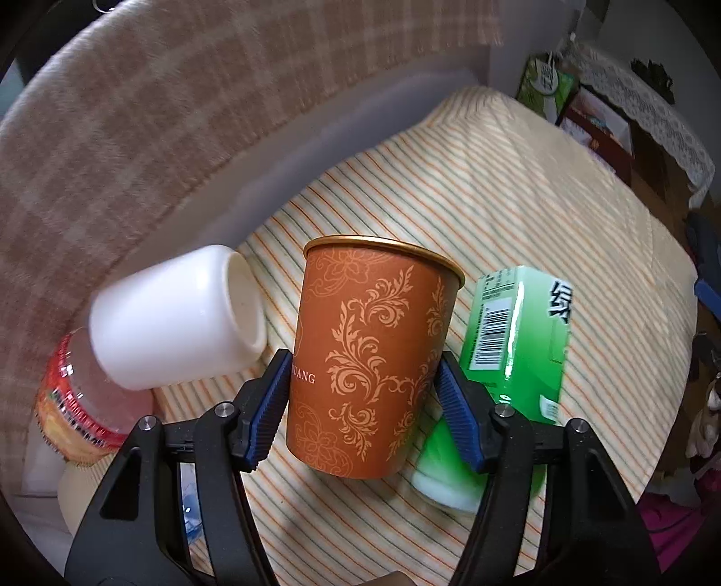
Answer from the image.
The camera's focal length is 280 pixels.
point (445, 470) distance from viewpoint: 3.5 inches
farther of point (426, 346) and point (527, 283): Point (527, 283)
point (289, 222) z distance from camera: 7.9 inches
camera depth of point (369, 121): 8.9 inches
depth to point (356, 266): 3.5 inches
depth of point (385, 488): 5.0 inches
